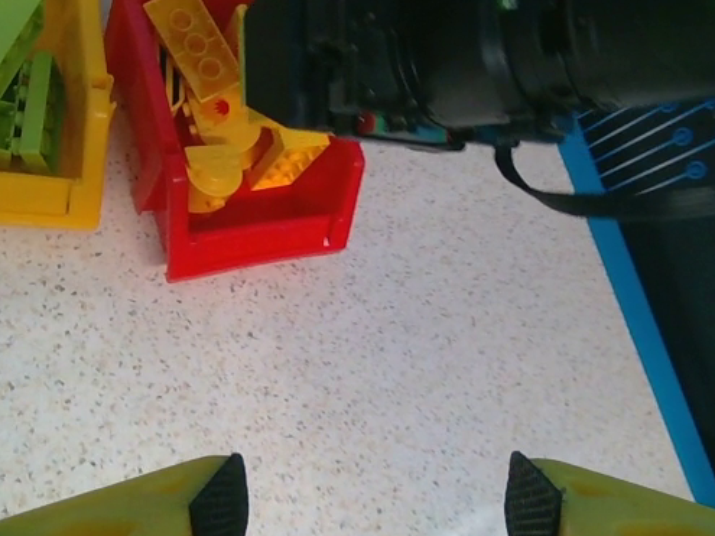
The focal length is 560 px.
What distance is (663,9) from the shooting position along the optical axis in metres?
0.128

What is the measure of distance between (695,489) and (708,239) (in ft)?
0.834

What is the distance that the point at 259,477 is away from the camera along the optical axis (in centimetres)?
33.5

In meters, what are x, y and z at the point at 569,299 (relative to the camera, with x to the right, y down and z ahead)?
(0.203, 0.031, 0.531)

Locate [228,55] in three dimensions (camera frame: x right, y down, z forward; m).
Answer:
(-0.077, -0.127, 0.339)

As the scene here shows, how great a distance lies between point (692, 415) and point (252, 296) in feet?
1.648

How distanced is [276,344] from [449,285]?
0.161m

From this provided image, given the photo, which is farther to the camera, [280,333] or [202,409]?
[280,333]

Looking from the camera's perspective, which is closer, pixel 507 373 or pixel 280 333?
pixel 280 333

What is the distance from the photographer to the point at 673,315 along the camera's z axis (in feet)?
1.937

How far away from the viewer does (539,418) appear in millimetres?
466

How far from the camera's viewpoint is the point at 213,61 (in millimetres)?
336

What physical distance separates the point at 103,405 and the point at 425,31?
0.830 feet

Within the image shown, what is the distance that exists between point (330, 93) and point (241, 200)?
0.212 metres

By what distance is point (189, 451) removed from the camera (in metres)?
0.320

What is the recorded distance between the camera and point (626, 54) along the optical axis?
13.8 cm

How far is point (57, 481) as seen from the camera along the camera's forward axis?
0.929 feet

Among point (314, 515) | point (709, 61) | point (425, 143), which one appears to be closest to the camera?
point (709, 61)

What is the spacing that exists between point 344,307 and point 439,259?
0.103 metres

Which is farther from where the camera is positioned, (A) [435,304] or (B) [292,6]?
(A) [435,304]

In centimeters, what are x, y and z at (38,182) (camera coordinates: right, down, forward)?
(-15.7, -4.2, 27.9)

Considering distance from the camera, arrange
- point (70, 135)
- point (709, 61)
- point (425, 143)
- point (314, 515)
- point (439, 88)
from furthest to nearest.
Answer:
point (314, 515)
point (70, 135)
point (425, 143)
point (439, 88)
point (709, 61)

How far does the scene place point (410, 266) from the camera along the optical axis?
0.443 metres
